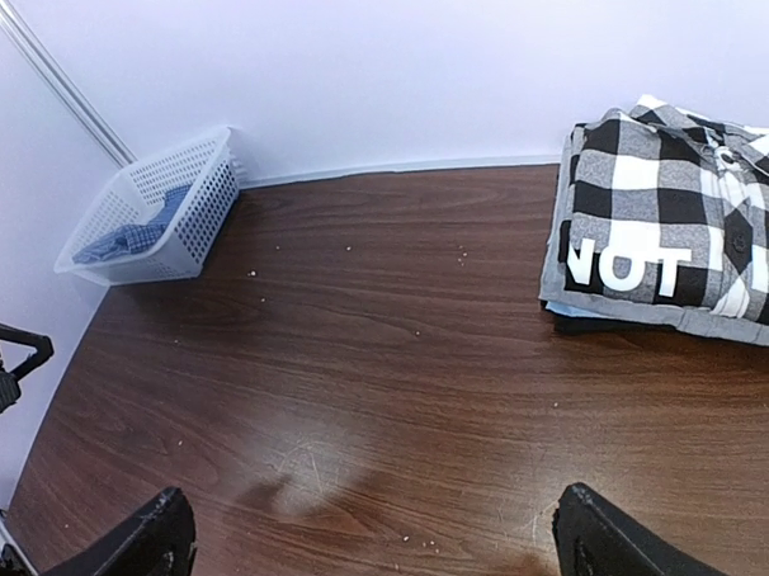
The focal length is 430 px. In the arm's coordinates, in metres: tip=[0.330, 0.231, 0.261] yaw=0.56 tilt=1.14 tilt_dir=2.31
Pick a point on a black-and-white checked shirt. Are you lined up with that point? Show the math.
Black-and-white checked shirt: at (665, 227)
Spot straight below the gripper: (498, 557)
Gap right in the picture ≈ 0.172 m
Gap up in the picture ≈ 0.180 m
Picture right, in the arm's axes = (cos(yaw), sin(yaw)) = (cos(0.56), sin(0.56)) = (0.847, 0.531)
Picture up, in the arm's axes = (-sin(yaw), cos(yaw)) = (-0.531, 0.847)
Move = gap right × picture right + gap up × picture up = 0.172 × (0.847, 0.531) + 0.180 × (-0.531, 0.847) = (0.050, 0.244) m
Target = tip + move = (0.330, 0.231) + (0.050, 0.244) = (0.380, 0.475) m
Distance to move = √(0.050² + 0.244²) = 0.249 m
Lined up (within 0.02 m)? 0.249 ≥ 0.02, so no
